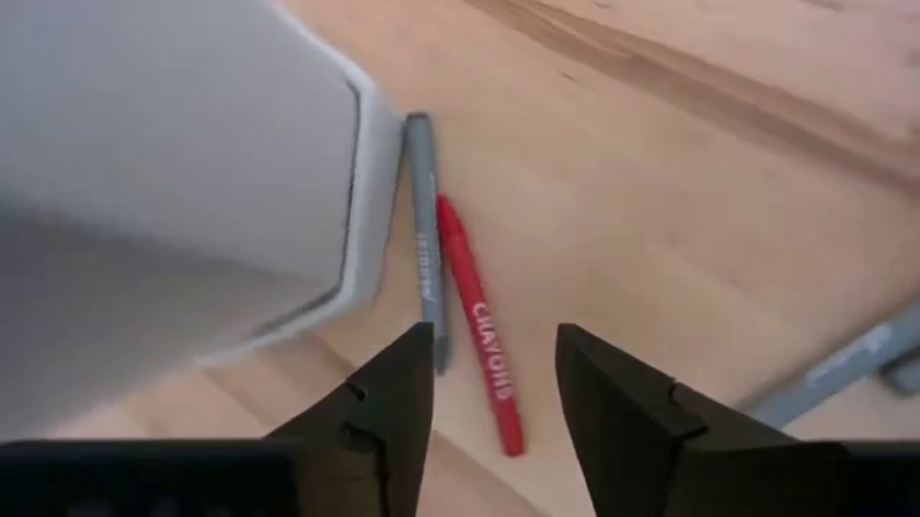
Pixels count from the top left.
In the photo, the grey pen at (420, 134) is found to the left of the gripper.
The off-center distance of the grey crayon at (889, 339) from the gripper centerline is 9.7 centimeters to the right.
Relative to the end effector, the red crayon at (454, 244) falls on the left.
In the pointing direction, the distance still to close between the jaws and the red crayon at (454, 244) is 4.9 centimeters.
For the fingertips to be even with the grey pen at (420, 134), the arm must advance 6.5 centimeters.
